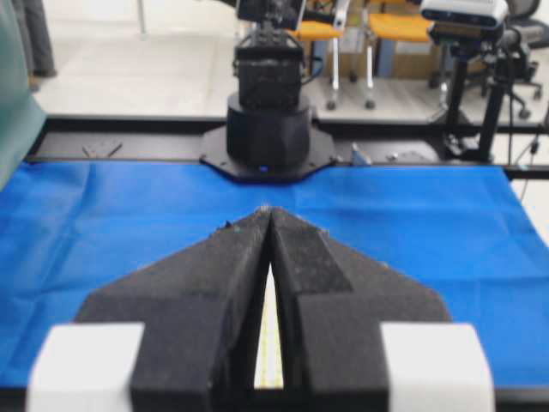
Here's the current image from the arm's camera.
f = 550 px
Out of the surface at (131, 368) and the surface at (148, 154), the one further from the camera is the surface at (148, 154).
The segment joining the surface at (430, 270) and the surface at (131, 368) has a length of 8 cm.
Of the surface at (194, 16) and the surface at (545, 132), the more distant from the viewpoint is the surface at (194, 16).
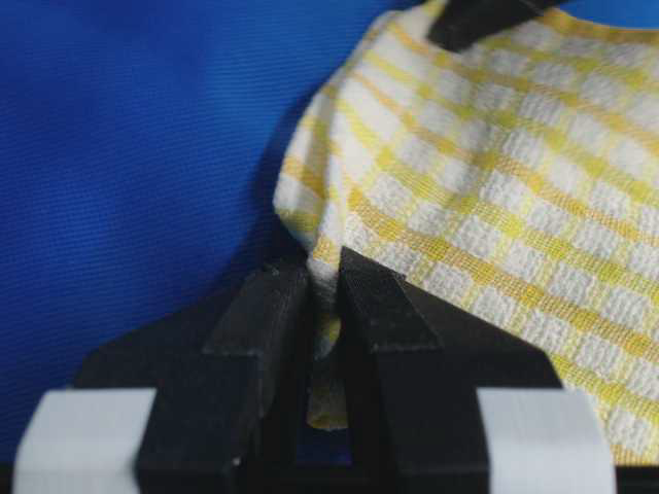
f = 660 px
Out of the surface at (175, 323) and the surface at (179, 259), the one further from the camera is the surface at (179, 259).
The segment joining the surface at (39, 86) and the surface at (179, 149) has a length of 4 cm.
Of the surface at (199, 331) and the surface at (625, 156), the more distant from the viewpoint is the surface at (625, 156).
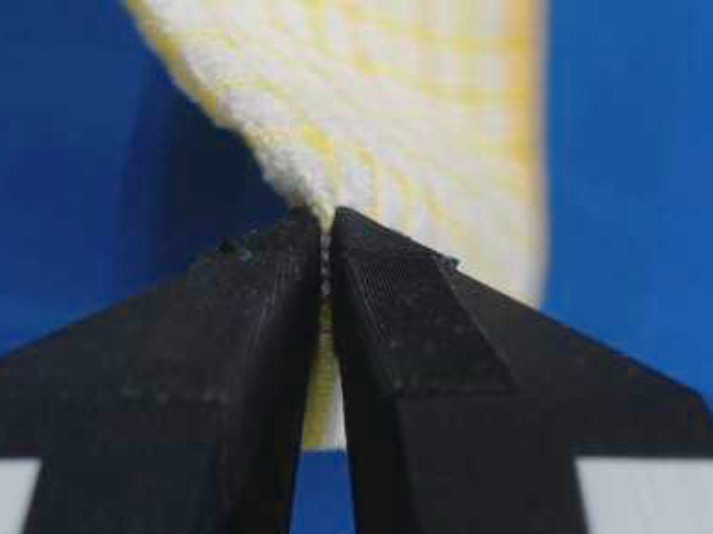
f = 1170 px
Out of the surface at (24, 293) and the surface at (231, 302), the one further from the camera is the surface at (24, 293).
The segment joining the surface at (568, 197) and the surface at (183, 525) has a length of 22 cm.
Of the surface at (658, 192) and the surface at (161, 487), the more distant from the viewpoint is the surface at (658, 192).
